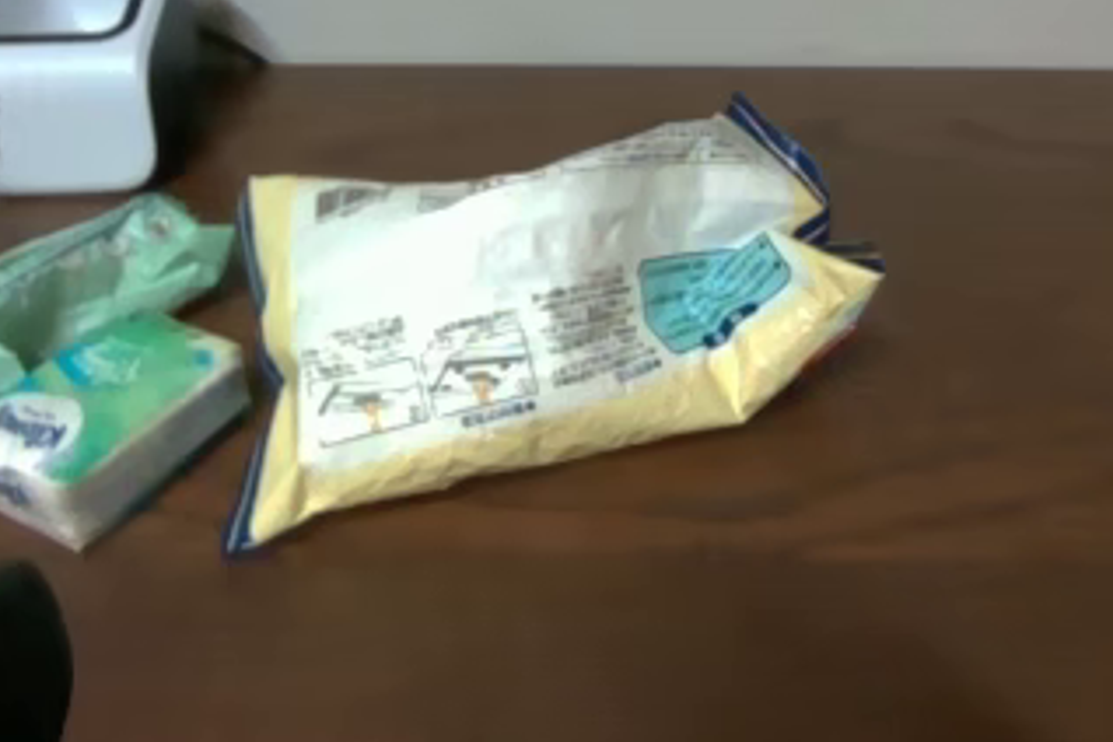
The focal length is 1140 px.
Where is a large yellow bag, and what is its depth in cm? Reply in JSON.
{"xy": [558, 313], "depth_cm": 33.2}
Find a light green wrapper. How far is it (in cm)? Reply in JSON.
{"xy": [117, 267], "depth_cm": 39.2}
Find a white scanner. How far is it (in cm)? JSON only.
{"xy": [68, 57], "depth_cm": 46.3}
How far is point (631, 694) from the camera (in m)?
0.28
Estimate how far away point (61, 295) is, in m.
0.38
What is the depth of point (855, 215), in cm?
47.2
